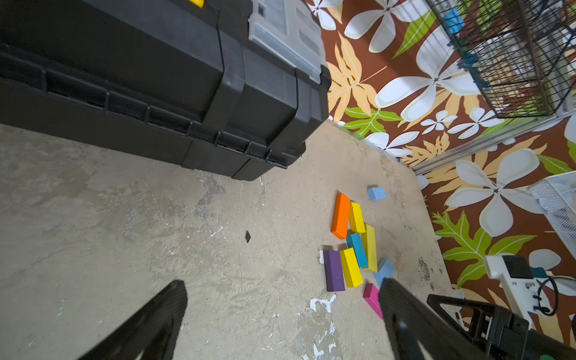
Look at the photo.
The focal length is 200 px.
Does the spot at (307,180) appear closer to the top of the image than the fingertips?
yes
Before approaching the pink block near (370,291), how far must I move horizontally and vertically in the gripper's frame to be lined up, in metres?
0.160 m to the right; 0.264 m down
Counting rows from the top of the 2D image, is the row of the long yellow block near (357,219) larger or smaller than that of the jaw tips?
smaller
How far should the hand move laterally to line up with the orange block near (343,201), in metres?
0.121 m to the right
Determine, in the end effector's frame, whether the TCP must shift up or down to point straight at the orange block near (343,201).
down
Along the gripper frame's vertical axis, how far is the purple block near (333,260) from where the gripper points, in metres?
0.191 m down
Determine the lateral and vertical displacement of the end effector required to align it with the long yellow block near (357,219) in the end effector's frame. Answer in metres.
0.153 m to the right; 0.184 m down
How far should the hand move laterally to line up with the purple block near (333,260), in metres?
0.082 m to the right
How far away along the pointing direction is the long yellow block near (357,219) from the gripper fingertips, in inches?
11.3 in
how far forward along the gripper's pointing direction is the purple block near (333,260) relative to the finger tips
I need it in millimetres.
189 mm
